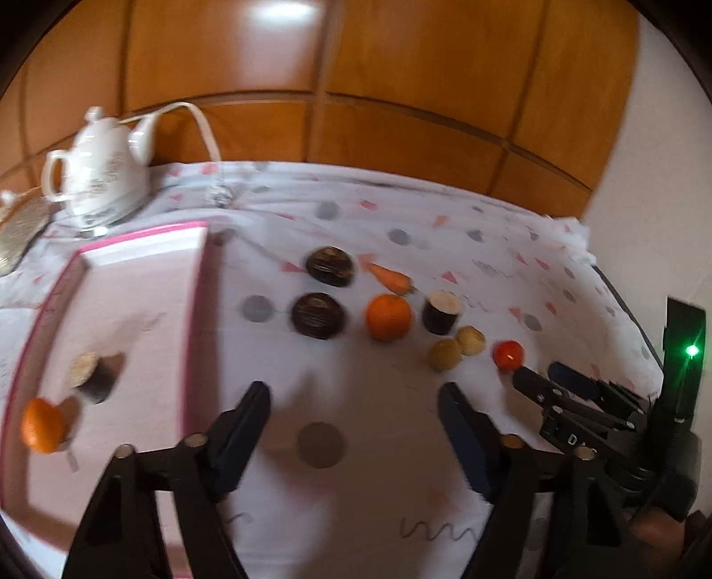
pixel 454,509 further than 2 inches from cam
Answer: Yes
Length of the straight line joining pixel 454,509 and pixel 555,325?
Answer: 11 inches
From where the camera stands, is pixel 556,242 or pixel 190,189 closer?
Answer: Pixel 190,189
